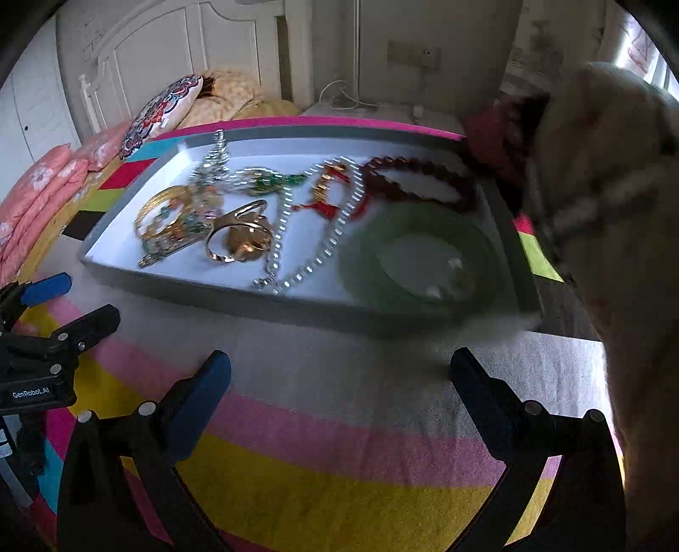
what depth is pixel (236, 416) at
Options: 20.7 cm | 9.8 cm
9.8 cm
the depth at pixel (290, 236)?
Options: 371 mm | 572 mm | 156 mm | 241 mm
156 mm
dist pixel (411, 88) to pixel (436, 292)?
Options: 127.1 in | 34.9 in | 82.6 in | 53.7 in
34.9 in
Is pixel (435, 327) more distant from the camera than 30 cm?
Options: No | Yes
No
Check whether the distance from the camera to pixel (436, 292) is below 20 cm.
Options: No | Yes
Yes
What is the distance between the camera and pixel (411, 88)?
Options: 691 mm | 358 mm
691 mm
